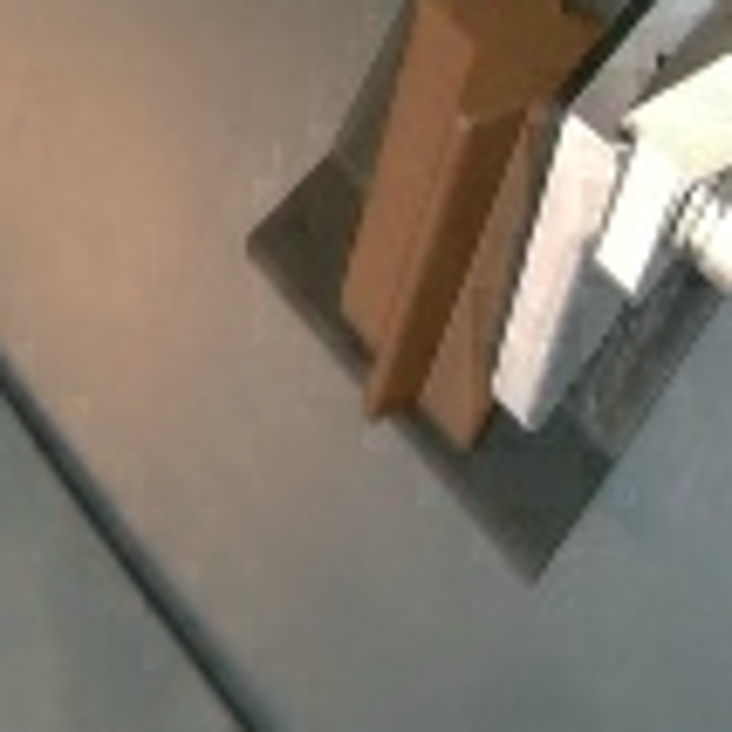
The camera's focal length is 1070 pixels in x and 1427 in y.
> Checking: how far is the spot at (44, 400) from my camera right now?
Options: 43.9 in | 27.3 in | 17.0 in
17.0 in
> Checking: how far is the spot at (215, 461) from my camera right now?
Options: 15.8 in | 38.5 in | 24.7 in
15.8 in
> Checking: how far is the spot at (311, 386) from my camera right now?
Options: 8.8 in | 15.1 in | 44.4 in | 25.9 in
15.1 in
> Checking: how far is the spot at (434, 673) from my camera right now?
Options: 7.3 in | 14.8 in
14.8 in
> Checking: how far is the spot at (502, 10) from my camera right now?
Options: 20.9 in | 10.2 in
10.2 in
